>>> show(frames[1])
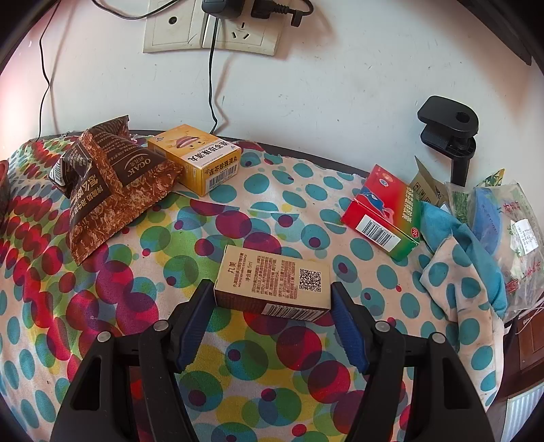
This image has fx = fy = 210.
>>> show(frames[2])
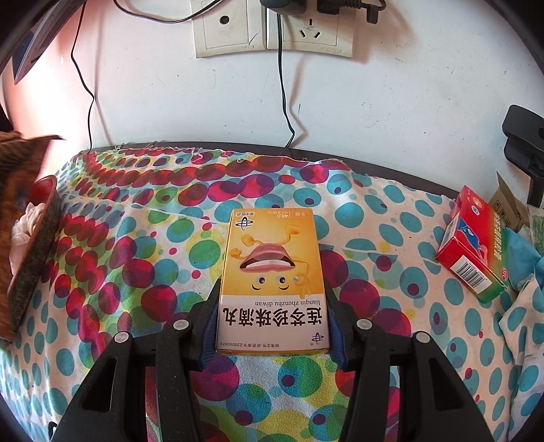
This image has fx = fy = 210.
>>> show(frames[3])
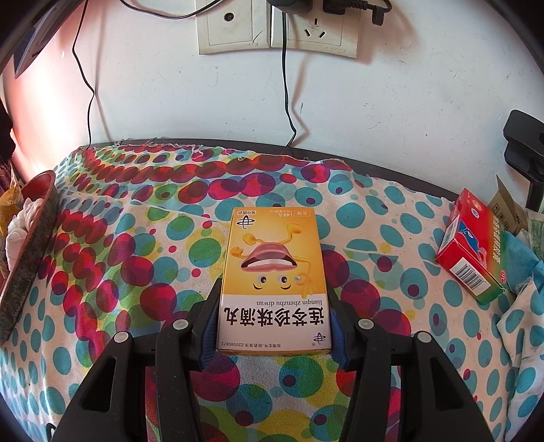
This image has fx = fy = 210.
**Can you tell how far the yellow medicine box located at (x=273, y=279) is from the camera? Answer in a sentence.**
The depth of the yellow medicine box located at (x=273, y=279) is 10.4cm.

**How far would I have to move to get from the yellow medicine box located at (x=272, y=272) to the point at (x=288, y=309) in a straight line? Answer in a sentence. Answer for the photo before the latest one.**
The distance of the yellow medicine box located at (x=272, y=272) from the point at (x=288, y=309) is about 2.2cm.

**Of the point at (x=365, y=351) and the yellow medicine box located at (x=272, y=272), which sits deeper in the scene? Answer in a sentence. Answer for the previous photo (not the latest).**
Seen from the camera, of the point at (x=365, y=351) and the yellow medicine box located at (x=272, y=272) the further one is the yellow medicine box located at (x=272, y=272).

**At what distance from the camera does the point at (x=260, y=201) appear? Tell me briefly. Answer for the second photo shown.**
The point at (x=260, y=201) lies at roughly 18.7cm from the camera.

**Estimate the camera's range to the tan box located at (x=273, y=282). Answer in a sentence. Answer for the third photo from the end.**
Relative to the camera, the tan box located at (x=273, y=282) sits at a depth of 11.4cm.

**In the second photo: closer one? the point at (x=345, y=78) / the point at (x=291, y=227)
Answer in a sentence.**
Of the point at (x=345, y=78) and the point at (x=291, y=227), the shallower in depth is the point at (x=291, y=227).

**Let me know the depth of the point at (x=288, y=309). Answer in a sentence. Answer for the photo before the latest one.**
The distance from the camera to the point at (x=288, y=309) is 9.5cm.

